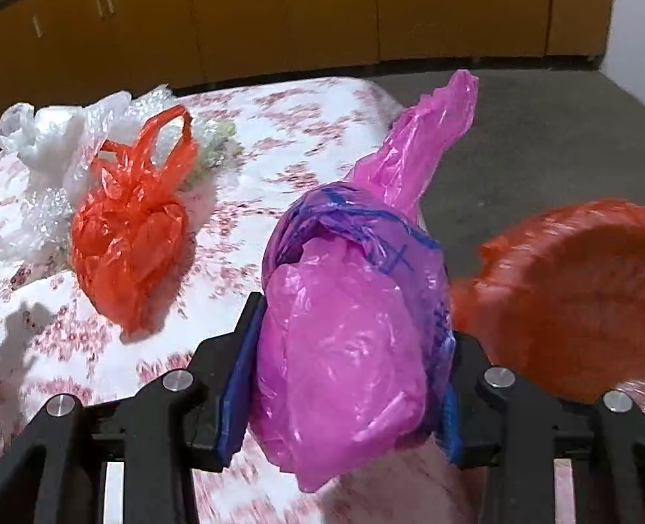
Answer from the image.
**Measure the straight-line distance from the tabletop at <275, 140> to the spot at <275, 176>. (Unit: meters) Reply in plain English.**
Straight-line distance, the tabletop at <275, 140> to the spot at <275, 176>: 0.058 m.

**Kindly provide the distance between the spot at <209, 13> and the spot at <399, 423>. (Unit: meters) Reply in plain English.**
The distance of the spot at <209, 13> from the spot at <399, 423> is about 1.716 m.

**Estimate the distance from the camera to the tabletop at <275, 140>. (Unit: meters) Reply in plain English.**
The tabletop at <275, 140> sits 0.364 m from the camera.

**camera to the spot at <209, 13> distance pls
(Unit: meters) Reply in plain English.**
Seen from the camera, the spot at <209, 13> lies at a depth of 1.373 m.

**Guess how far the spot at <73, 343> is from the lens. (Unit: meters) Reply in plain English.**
From the lens, the spot at <73, 343> is about 0.228 m away.

